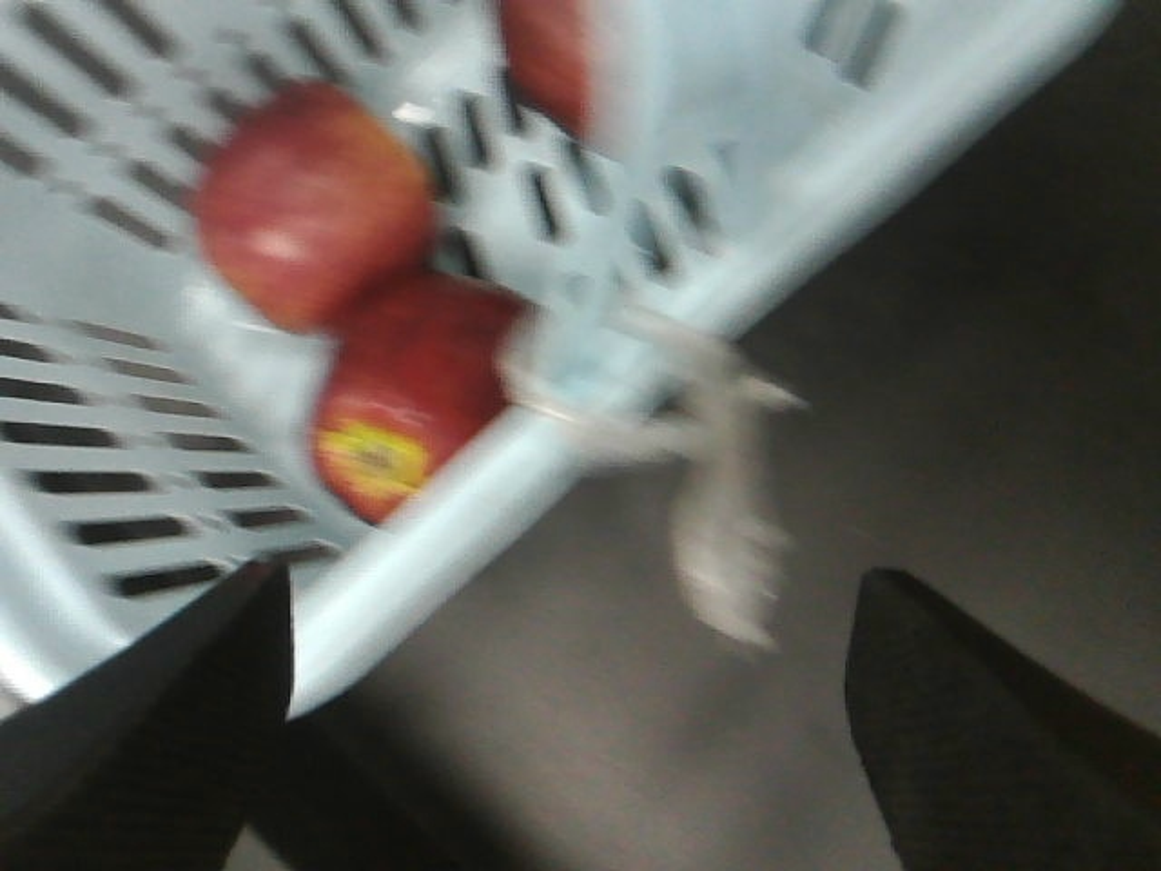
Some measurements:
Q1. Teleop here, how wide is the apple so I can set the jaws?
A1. Around 3.0 inches across.

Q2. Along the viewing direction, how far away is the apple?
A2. 10.1 inches, roughly.

